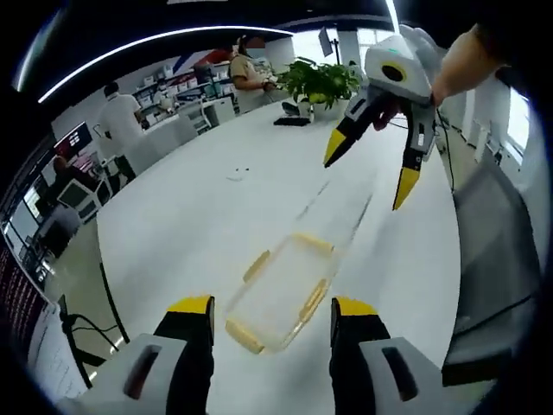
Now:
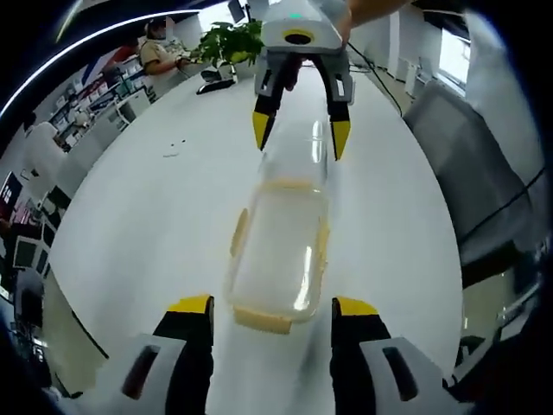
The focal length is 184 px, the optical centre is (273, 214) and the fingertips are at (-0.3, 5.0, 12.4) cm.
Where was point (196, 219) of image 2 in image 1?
[232, 242]
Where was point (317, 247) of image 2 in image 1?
[310, 300]
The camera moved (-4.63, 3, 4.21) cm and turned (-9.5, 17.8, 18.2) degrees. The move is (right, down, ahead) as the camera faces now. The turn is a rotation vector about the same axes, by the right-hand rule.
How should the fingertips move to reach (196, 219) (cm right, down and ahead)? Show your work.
Match in image 1: (232, 242)
Lens distortion: too large to triangulate
Estimated depth ≈ 26.4 cm
Right of the camera ≈ -11.8 cm
Down from the camera ≈ 0.8 cm
From the fingertips = (right, down, depth) - fingertips = (-11.8, 0.8, 26.4) - (-0.3, 5.0, 12.4) = (-11.5, -4.2, 14.0) cm
Between the fingers? no
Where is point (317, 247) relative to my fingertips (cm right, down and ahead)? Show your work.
Match in image 1: (310, 300)
Lens distortion: too large to triangulate
Estimated depth ≈ 21.8 cm
Right of the camera ≈ 5.4 cm
Down from the camera ≈ 4.1 cm
From the fingertips = (right, down, depth) - fingertips = (5.4, 4.1, 21.8) - (-0.3, 5.0, 12.4) = (5.7, -0.9, 9.4) cm
Between the fingers? no
